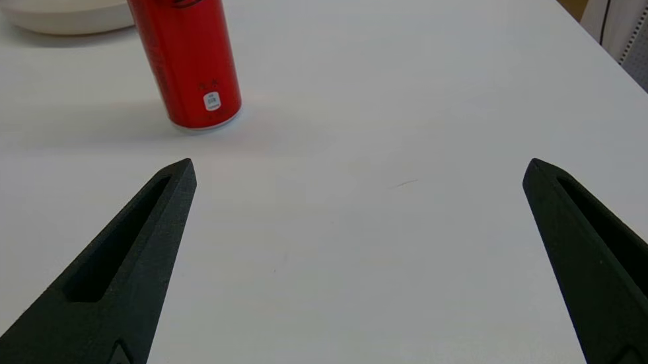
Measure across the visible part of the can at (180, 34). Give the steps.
True size ≈ 6.1 cm
Opposite edges: (143, 43), (226, 23)
Size in the image = sqrt((226 - 143)^2 + (43 - 23)^2) = 85 px
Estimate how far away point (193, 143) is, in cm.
33.7
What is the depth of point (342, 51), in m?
0.430
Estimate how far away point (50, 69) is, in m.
0.428
